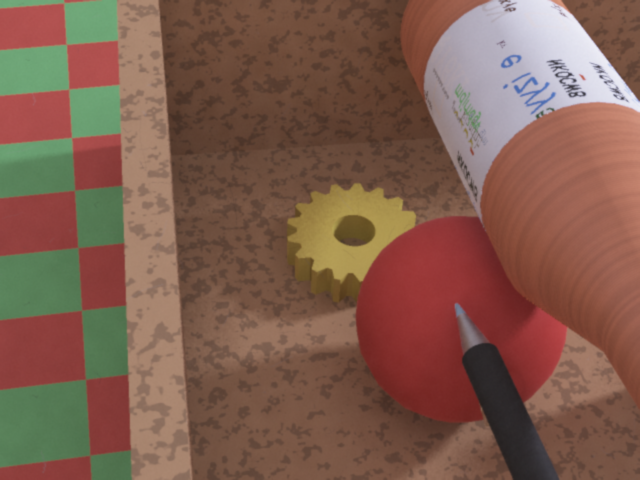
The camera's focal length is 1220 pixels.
distance from camera to the spot at (161, 239) (millimeters)?
321 mm
Check: the spot at (614, 357) nearer than 200 mm to camera?
no
which one closer to camera, the gear at pixel (337, 224) or the spot at (520, 389)?
the spot at (520, 389)
i need the depth for the spot at (251, 244)
Answer in millimeters.
479 mm
Quick sanity check: the spot at (306, 183) more than 900 mm out from the camera?
no
